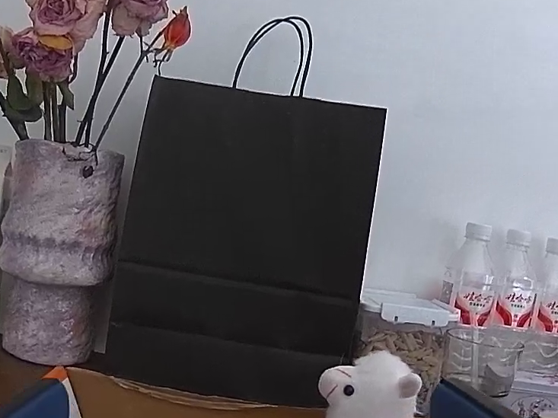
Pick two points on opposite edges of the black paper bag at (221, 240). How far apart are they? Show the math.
Actual span ≈ 25.0 cm
Edge pixels: (123, 227), (364, 261)
Span in the image = sqrt((364 - 123)^2 + (261 - 227)^2) = 243 px
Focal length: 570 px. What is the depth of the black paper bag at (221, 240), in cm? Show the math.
Distance from the camera = focal length * actual span / span in the image = 570 * 25.0 / 243 = 58.6 cm
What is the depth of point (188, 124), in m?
0.58
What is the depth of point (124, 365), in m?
0.58
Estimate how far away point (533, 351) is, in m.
0.65
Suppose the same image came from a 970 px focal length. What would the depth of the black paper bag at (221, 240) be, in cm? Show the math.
Distance from the camera = focal length * actual span / span in the image = 970 * 25.0 / 243 = 99.8 cm
